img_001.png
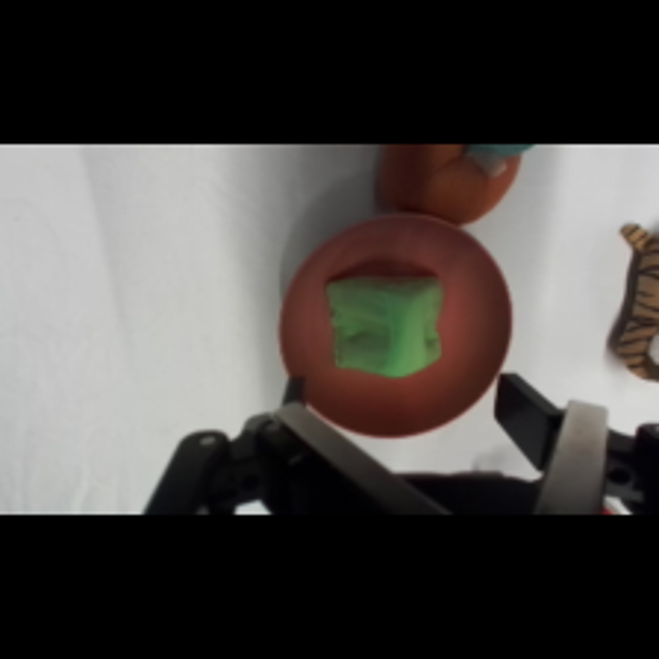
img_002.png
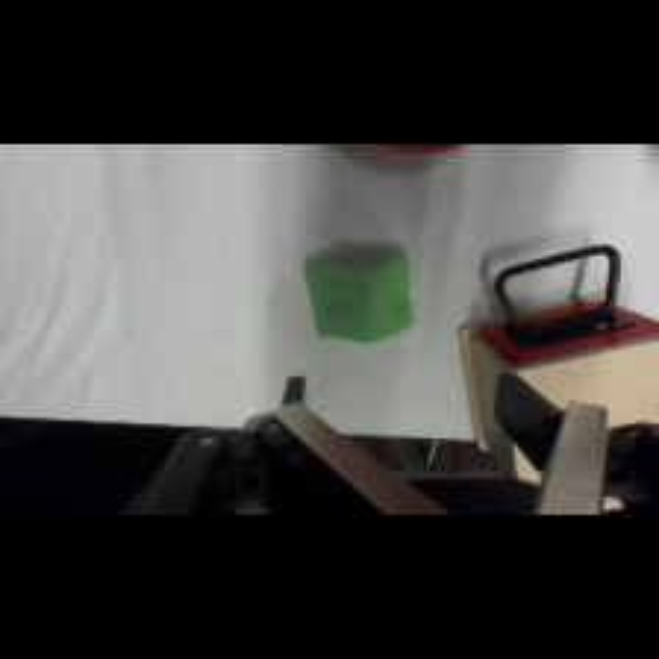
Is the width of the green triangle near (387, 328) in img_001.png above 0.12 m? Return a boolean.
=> False
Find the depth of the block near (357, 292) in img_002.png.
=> The distance from the camera to the block near (357, 292) in img_002.png comes out to 0.32 m.
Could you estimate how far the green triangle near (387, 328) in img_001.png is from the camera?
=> The distance from the camera to the green triangle near (387, 328) in img_001.png comes out to 0.29 m.
